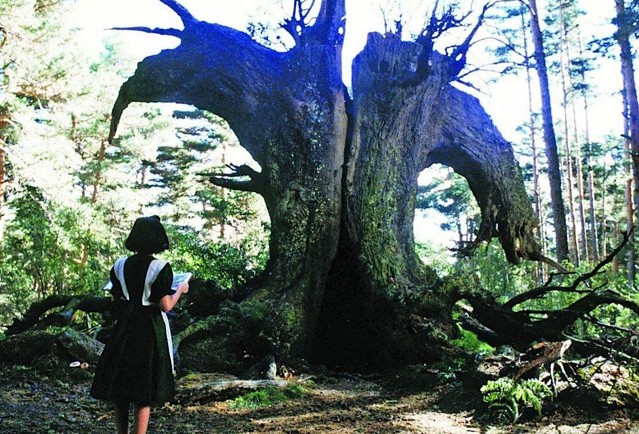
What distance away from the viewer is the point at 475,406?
422 cm

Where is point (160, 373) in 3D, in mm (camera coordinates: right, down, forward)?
(-915, 903, 2921)

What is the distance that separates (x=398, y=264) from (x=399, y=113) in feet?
7.42

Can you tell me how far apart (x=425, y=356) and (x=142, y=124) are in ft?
78.5

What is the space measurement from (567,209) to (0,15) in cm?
3367

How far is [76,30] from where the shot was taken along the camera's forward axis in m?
17.5

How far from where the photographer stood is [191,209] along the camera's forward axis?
2635cm

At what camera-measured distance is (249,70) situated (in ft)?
23.4

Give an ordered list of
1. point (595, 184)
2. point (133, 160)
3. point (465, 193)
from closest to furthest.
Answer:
point (133, 160) < point (465, 193) < point (595, 184)

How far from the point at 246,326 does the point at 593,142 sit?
29872 millimetres

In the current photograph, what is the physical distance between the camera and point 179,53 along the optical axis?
23.7 feet

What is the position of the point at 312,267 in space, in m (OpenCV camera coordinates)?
(-0.09, 0.61, 6.23)

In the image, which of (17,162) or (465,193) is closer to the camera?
(17,162)

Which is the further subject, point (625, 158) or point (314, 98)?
point (625, 158)

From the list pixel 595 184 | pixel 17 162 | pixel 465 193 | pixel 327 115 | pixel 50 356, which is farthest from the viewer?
pixel 595 184

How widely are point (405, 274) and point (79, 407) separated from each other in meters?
3.92

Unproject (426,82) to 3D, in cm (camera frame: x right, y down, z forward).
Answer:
(156, -196, 754)

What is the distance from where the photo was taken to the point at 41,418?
3.63m

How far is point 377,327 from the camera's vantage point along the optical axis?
6.05 meters

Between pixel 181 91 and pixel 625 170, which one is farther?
pixel 625 170

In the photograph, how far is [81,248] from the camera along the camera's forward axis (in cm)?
1123

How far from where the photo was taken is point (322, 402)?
14.9ft

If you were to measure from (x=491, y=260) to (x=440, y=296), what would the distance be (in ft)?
22.3
